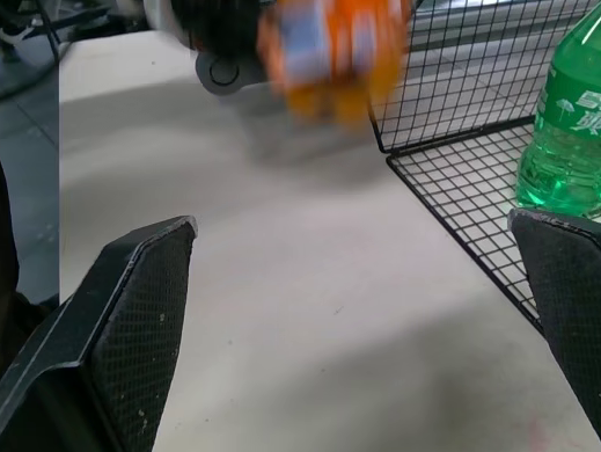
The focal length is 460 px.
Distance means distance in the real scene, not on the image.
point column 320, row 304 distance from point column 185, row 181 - 15.4 cm
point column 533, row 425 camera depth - 20.0 cm
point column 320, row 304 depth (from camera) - 25.3 cm
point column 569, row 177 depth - 27.1 cm
